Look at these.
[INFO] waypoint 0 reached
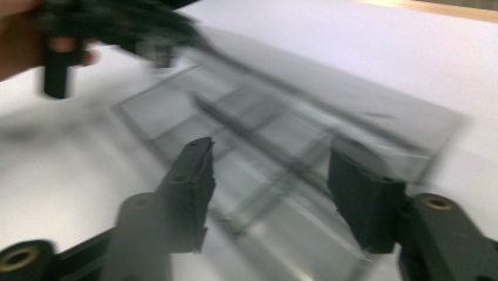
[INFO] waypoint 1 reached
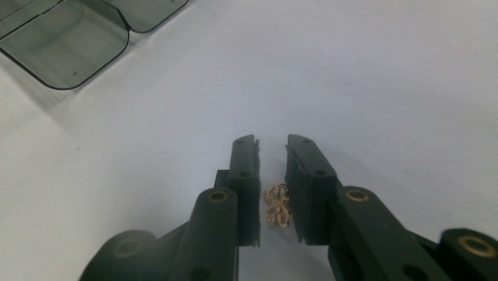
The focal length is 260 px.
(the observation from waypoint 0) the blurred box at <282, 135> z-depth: 20.5 cm
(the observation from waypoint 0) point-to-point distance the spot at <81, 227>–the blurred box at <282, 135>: 15.6 cm
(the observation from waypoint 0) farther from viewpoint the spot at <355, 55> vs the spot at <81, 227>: The spot at <355, 55>
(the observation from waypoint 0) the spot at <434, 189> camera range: 15.7 cm
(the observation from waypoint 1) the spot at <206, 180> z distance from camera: 12.2 cm
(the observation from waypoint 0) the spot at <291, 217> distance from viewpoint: 15.4 cm
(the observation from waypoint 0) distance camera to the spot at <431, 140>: 18.4 cm
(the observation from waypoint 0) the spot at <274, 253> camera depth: 14.0 cm
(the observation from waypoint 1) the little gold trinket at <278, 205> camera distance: 10.2 cm
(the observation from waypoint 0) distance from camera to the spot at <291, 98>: 23.7 cm
